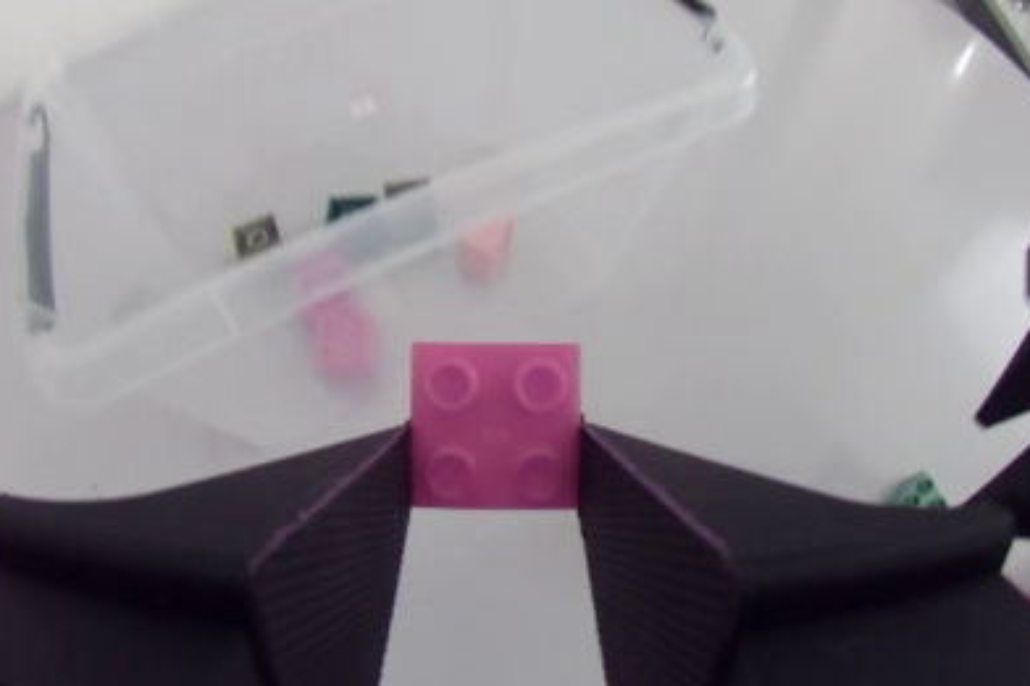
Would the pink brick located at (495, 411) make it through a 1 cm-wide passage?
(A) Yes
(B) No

B

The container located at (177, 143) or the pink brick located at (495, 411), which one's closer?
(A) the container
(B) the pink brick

B

